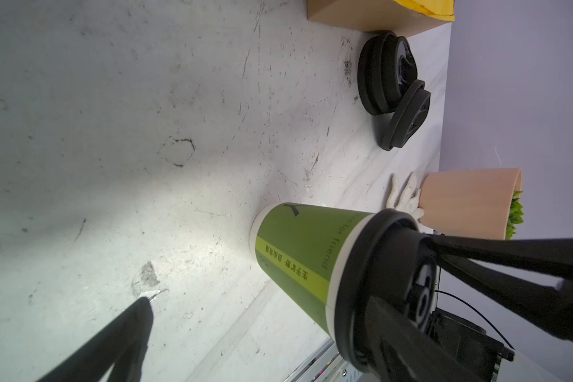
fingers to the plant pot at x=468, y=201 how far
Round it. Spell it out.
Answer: Forty-three centimetres
